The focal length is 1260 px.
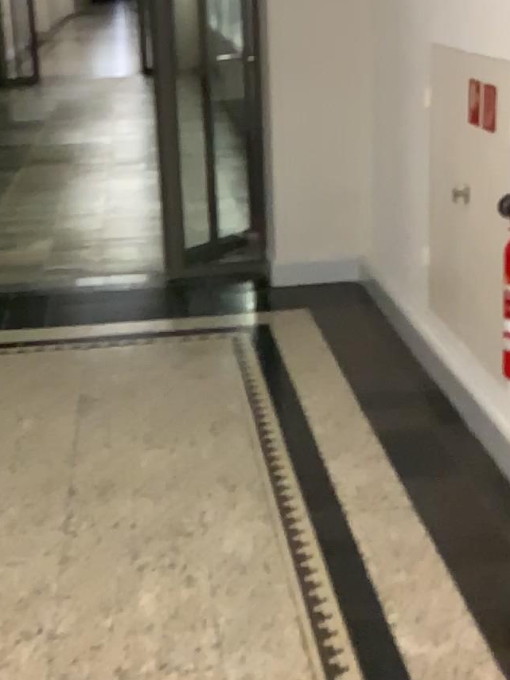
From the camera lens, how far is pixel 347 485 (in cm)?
388

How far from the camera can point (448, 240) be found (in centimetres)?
438

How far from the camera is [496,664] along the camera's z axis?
2883mm

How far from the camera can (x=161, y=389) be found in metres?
4.80

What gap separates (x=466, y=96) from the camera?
3.96 meters

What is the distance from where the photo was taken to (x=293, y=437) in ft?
14.0

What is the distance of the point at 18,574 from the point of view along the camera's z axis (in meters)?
3.35

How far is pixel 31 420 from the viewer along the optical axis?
4.52 metres

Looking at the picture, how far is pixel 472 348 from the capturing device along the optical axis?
13.2 feet
